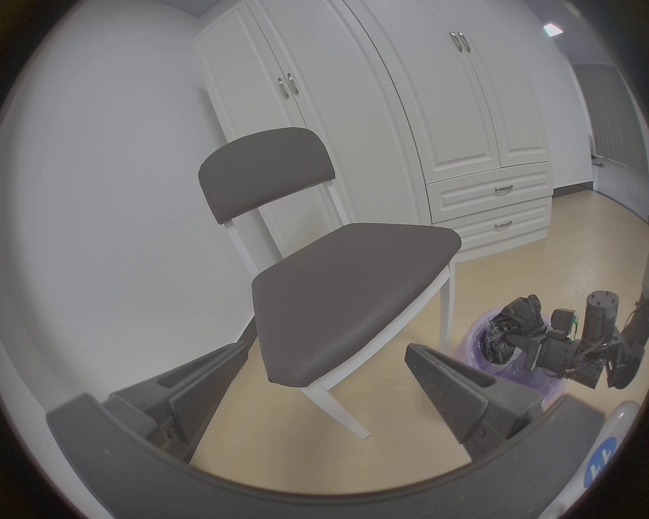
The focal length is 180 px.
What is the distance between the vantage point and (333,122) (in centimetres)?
60.3

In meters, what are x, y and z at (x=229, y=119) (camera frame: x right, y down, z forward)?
(-0.464, -0.688, 0.644)

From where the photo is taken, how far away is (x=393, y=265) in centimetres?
26.1

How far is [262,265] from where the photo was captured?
1.110m

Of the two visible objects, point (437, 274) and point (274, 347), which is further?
point (437, 274)

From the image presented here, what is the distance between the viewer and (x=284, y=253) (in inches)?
37.99

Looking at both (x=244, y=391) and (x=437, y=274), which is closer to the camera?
(x=437, y=274)

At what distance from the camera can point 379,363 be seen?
54.2 cm

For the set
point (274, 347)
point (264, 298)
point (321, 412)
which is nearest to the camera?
point (274, 347)

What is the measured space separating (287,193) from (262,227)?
2.537ft

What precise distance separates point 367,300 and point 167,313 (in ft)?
2.371

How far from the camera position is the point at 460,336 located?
0.486 m

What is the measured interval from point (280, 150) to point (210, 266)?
2.028ft

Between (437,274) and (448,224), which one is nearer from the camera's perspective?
(437,274)

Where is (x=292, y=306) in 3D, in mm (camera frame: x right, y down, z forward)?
(-50, 73, 268)

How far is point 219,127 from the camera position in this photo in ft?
2.928

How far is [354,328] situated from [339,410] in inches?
7.47

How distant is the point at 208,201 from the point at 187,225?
417 millimetres

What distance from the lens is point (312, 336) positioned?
0.646 feet

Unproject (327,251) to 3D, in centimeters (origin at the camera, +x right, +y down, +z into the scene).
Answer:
(0.7, -2.2, 41.5)

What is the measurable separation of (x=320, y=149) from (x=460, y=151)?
595 mm

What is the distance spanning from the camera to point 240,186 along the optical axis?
410 mm

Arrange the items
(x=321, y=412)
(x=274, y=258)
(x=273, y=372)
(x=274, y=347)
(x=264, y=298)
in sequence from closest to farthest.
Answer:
(x=273, y=372), (x=274, y=347), (x=264, y=298), (x=321, y=412), (x=274, y=258)
